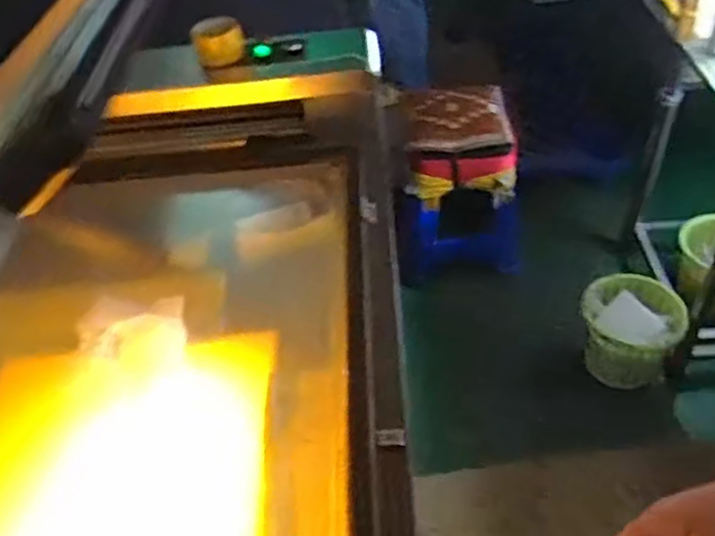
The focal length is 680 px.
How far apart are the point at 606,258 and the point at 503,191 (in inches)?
15.91

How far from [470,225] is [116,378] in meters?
1.24

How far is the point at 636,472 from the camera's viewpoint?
1.55 metres

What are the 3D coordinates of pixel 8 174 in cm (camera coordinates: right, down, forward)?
(-75.2, -20.2, 146.5)

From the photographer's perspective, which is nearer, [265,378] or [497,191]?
[265,378]

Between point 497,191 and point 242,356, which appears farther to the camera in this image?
point 497,191

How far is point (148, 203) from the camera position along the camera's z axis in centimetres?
124.2

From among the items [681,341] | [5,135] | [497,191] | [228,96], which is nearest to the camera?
[228,96]

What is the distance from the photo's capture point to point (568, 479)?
60.88 inches

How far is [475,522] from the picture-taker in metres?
1.46

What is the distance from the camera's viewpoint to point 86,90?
5.077 ft

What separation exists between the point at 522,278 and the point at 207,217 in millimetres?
1128

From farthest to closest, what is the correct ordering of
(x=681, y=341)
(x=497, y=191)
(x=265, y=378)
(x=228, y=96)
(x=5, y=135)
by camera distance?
(x=497, y=191), (x=681, y=341), (x=5, y=135), (x=228, y=96), (x=265, y=378)

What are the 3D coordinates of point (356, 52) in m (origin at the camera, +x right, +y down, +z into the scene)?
(-0.002, -0.411, 1.296)

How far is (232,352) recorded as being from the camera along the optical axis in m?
1.08

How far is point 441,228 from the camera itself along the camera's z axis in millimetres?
1990

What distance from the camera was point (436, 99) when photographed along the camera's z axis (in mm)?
1904

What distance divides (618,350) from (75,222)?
124.8 centimetres

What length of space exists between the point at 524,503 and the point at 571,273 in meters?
0.82

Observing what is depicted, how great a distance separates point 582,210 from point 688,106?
415 millimetres

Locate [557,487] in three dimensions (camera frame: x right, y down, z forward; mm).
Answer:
(452, 495, 1534)

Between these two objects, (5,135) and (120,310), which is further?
(5,135)

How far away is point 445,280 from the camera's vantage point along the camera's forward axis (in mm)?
2033
